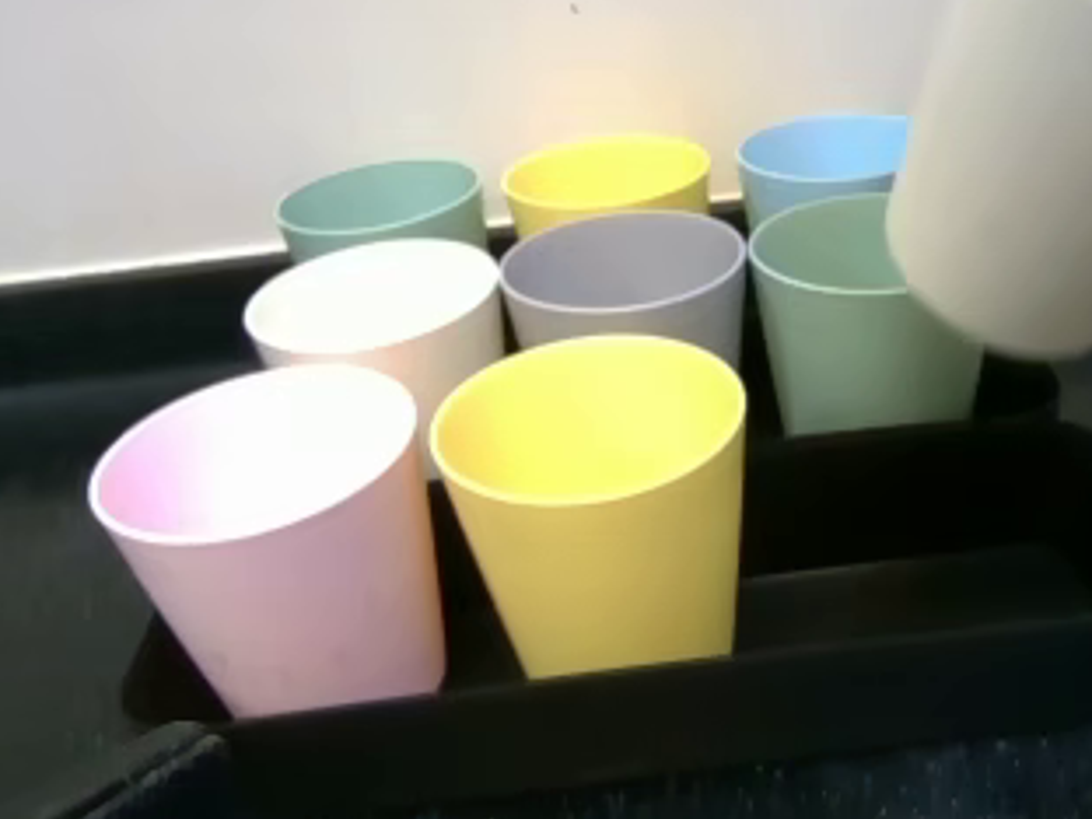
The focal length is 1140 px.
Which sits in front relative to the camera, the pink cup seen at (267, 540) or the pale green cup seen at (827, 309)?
pink cup
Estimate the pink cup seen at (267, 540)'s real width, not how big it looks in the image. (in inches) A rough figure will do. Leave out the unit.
3
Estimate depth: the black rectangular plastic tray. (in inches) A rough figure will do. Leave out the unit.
11
